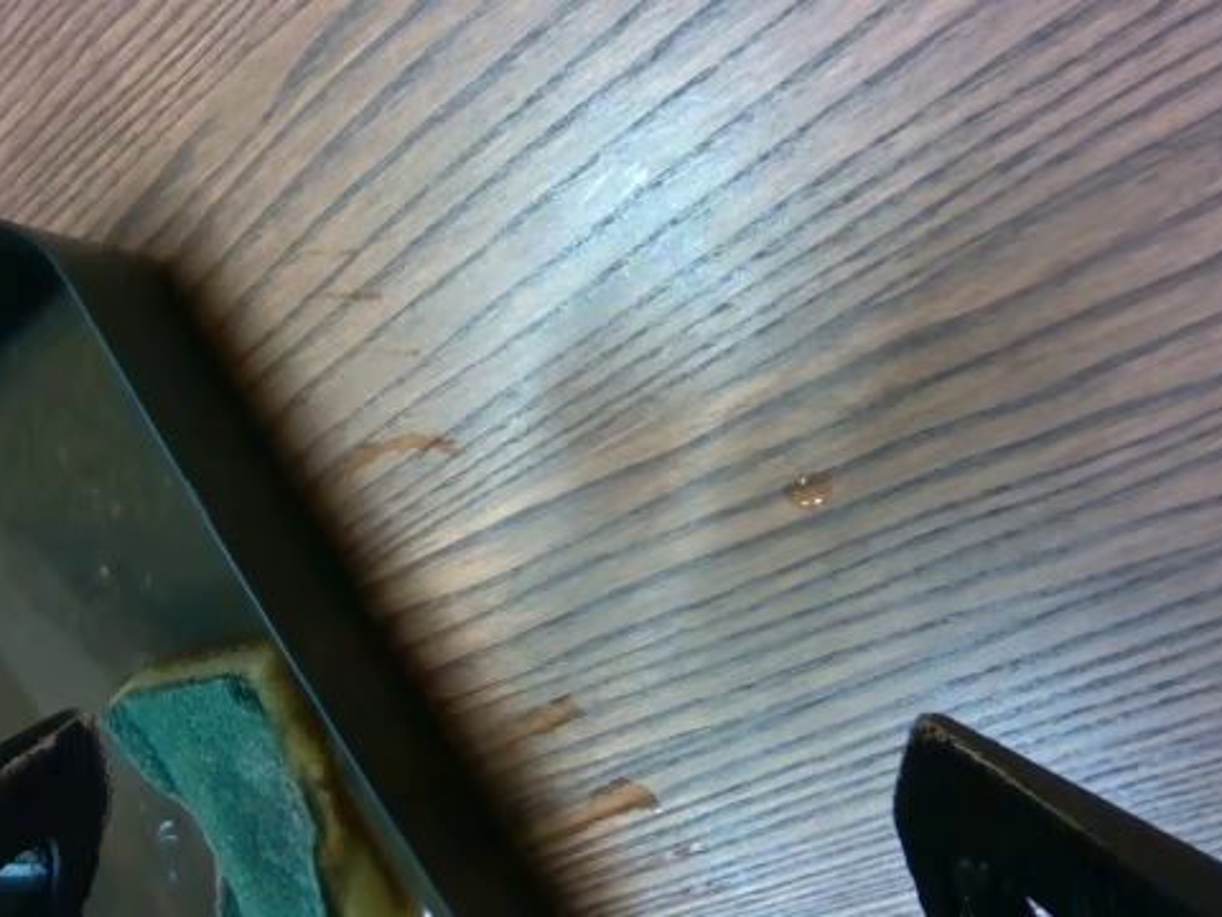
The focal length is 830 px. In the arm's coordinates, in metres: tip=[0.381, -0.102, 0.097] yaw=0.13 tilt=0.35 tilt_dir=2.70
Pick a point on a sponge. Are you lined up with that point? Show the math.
Sponge: at (210, 722)
Going straight down, the gripper lands at: (634, 501)
Offset right in the image ≈ -0.103 m
Offset up in the image ≈ -0.061 m
Image right, in the arm's axes = (cos(yaw), sin(yaw)) = (cos(0.13), sin(0.13)) = (0.992, 0.130)
Image up, in the arm's axes = (-sin(yaw), cos(yaw)) = (-0.130, 0.992)
Move = offset right × image right + offset up × image up = -0.103 × (0.992, 0.130) + (-0.061) × (-0.130, 0.992) = (-0.094, -0.074) m
Goal = tip + move = (0.381, -0.102) + (-0.094, -0.074) = (0.287, -0.176) m
Distance to move = √((-0.094)² + (-0.074)²) = 0.120 m
Lined up (within 0.02 m)? 0.120 ≥ 0.02, so no
